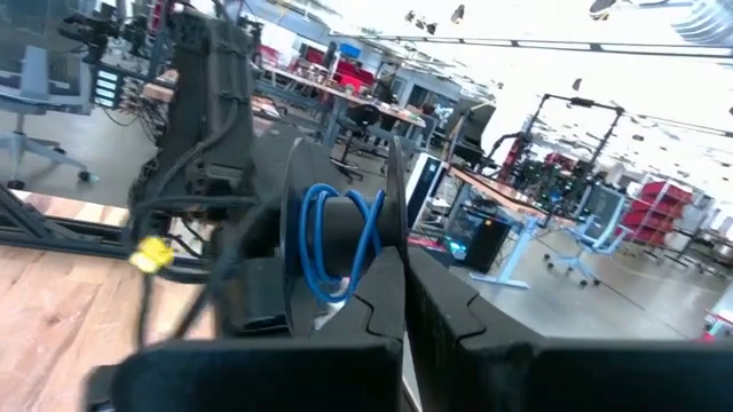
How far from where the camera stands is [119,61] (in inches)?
73.86

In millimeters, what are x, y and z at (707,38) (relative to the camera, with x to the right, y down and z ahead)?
(3000, -1439, 3205)

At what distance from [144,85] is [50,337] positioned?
71.64 inches

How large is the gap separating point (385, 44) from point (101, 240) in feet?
17.53

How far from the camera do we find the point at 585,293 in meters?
3.96

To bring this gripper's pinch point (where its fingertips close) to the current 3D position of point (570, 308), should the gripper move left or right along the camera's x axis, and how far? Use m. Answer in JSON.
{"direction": "right", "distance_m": 1.914}

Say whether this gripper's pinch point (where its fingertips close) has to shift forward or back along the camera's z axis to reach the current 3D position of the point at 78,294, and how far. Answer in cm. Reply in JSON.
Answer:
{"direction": "forward", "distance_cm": 39.2}

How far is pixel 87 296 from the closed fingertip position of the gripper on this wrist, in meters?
0.57

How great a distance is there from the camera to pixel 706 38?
321.3 centimetres

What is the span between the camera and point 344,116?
4725 mm

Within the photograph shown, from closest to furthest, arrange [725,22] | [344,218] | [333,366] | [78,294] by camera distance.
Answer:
[333,366]
[344,218]
[78,294]
[725,22]

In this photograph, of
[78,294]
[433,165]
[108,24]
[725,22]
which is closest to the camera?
[78,294]

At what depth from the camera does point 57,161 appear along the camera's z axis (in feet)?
8.22

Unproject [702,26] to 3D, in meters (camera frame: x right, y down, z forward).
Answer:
(2.907, -1.512, 3.149)

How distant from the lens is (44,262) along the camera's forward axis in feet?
1.75

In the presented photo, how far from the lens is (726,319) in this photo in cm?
206.2

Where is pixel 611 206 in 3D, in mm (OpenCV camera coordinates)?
(2337, 37, 3473)

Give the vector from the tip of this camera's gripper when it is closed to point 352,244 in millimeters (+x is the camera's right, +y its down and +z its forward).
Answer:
(-15, -5, 15)

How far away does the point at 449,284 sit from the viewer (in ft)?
0.26

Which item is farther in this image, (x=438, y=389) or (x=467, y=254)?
(x=467, y=254)

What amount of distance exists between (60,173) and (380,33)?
4351 mm

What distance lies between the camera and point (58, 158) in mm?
2460

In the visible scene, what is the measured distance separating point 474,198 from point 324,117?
2315 mm

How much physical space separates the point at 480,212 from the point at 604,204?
120.9 cm

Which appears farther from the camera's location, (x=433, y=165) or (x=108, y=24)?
(x=433, y=165)

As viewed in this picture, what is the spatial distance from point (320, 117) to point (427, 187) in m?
2.61

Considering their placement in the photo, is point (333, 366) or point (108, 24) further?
point (108, 24)
